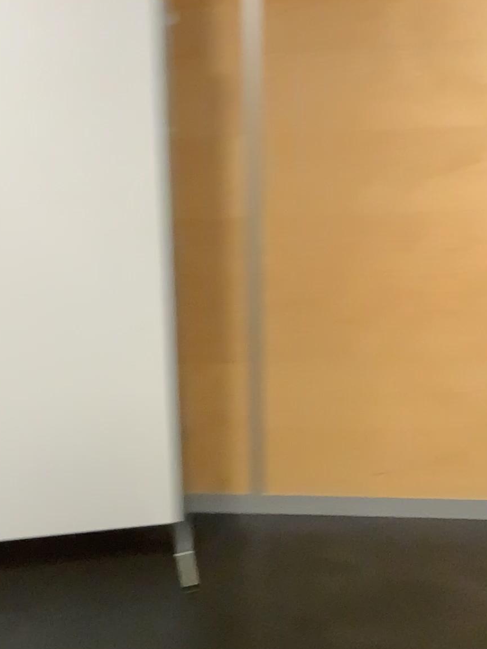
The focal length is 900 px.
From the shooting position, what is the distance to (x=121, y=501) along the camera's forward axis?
2.83m

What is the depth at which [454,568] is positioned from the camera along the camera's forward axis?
280 cm

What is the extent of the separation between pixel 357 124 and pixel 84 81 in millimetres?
883

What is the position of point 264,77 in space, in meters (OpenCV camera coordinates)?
(0.06, -0.76, 2.84)

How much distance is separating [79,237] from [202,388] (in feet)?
2.48

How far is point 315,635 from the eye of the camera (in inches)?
97.3

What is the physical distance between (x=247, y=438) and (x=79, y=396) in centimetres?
72

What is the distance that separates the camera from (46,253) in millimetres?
2568

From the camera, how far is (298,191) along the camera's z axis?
2933 mm

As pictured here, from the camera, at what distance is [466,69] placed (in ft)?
9.16

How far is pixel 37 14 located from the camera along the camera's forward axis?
2.40 meters

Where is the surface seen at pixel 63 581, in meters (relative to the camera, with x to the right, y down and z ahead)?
(-0.57, 0.81, 2.75)

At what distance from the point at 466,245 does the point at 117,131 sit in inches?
46.0

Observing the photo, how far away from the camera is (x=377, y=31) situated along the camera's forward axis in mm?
2789

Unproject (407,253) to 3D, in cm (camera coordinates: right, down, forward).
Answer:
(53, -23, 296)

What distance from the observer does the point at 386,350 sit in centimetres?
304

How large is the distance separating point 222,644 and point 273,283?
1.18 metres
